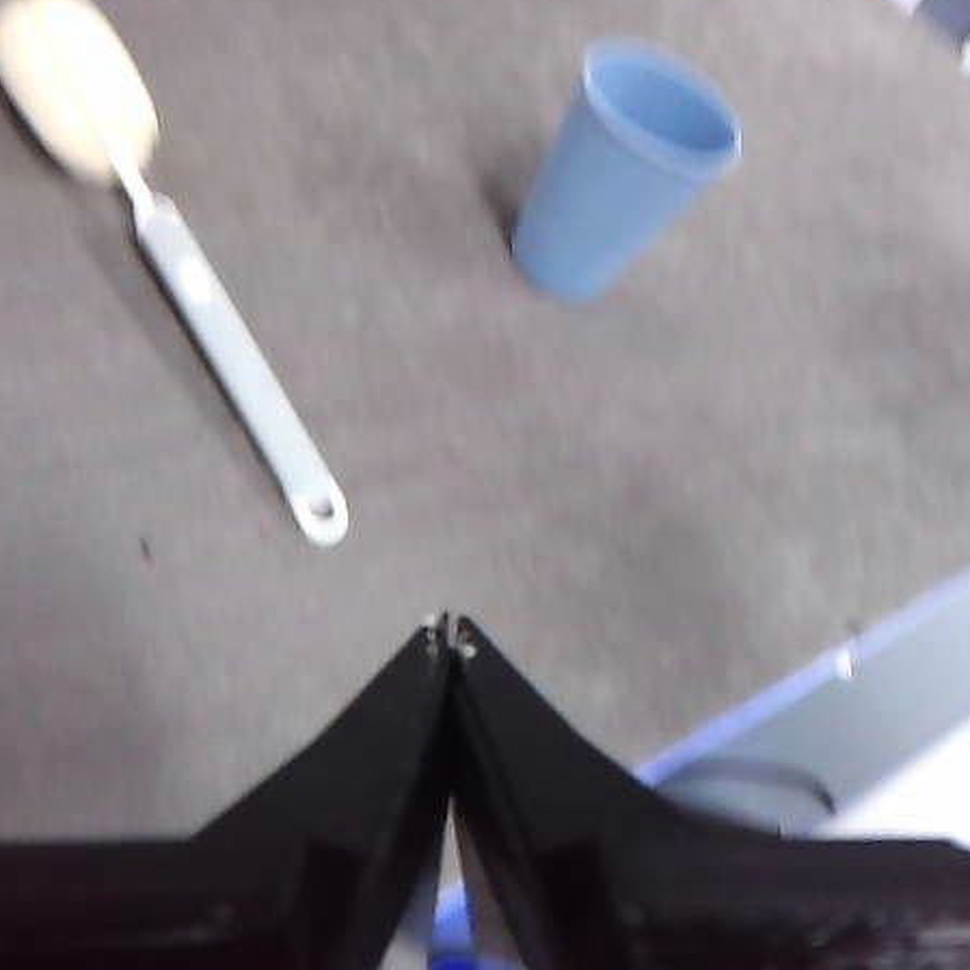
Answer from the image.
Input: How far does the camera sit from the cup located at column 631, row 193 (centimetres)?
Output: ~44.7 cm
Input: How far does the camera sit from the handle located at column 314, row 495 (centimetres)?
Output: ~37.2 cm
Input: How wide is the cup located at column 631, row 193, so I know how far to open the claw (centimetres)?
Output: ~7.0 cm
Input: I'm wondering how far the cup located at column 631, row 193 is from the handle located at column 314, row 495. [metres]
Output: ~0.204 m
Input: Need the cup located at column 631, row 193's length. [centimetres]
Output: ~12.4 cm
